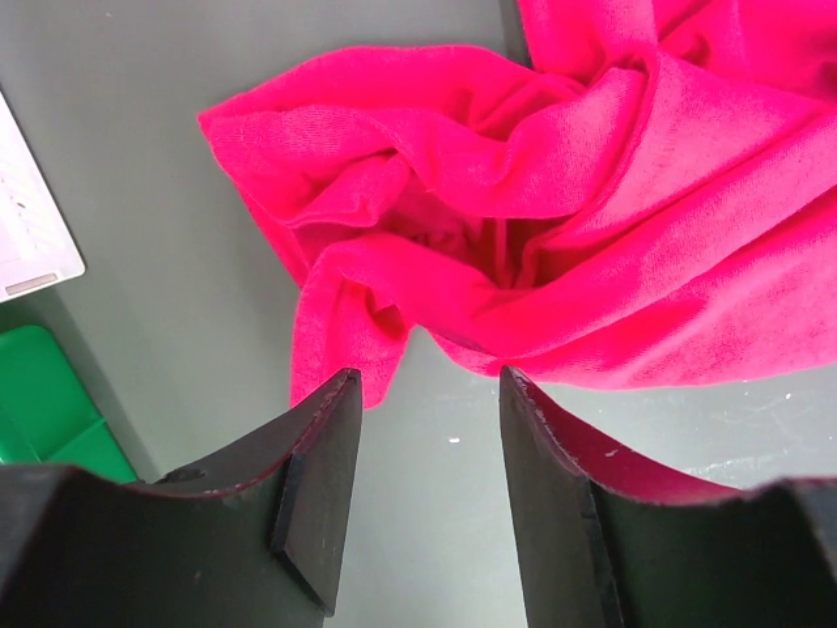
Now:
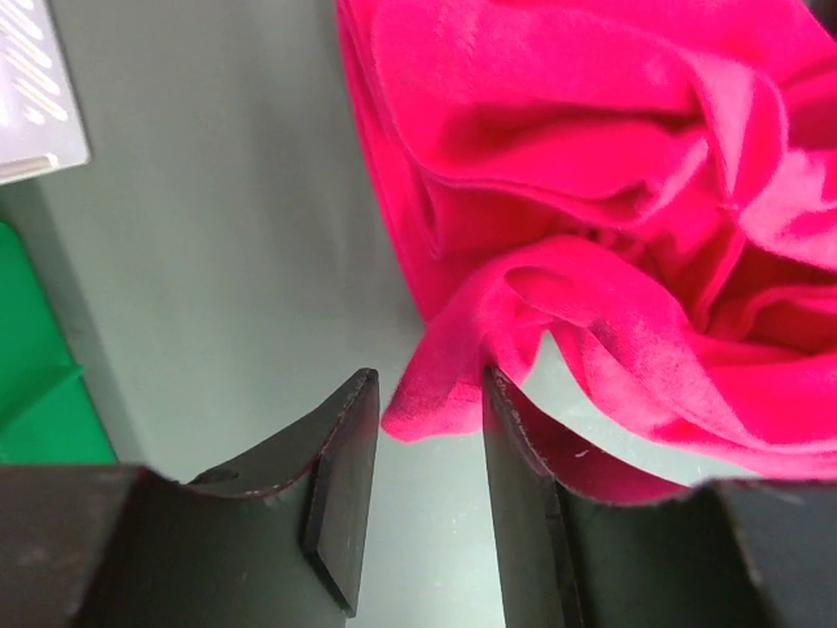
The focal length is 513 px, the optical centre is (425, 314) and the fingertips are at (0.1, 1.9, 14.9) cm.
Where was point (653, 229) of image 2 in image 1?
[454, 223]
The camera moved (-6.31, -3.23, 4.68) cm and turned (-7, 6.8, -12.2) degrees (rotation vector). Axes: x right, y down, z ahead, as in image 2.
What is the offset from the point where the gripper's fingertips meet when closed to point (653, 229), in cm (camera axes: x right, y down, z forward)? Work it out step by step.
Same point in image 1: (454, 223)
Lens distortion: small
Corrected for the turn = (454, 223) rotated by (7, -6.8, 12.2) degrees = (419, 159)
Disparity in x = 419 − 653 = -234 px
Pixels from centre = 419 − 425 = -6 px
Depth = (focal length × move right − pixels from centre × move ahead) / disparity = (513 × (-6.31) − (-6) × 4.68) / (-234) = (-3237.03 − (-28.08)) / (-234) = -3208.95 / (-234) = 13.7 cm
Right of the camera = (x − centre x) × depth / focal length = (653 − 425) × 13.7 / 513 = 6.1 cm
Down from the camera = (y − centre y) × depth / focal length = (229 − 314) × 13.7 / 513 = -2.3 cm
From the fingertips = (right, down, depth) − fingertips = (6.1, -2.3, 13.7) − (0.1, 1.9, 14.9) = (6.0, -4.2, -1.2) cm
Is that point where the fingertips would close? no
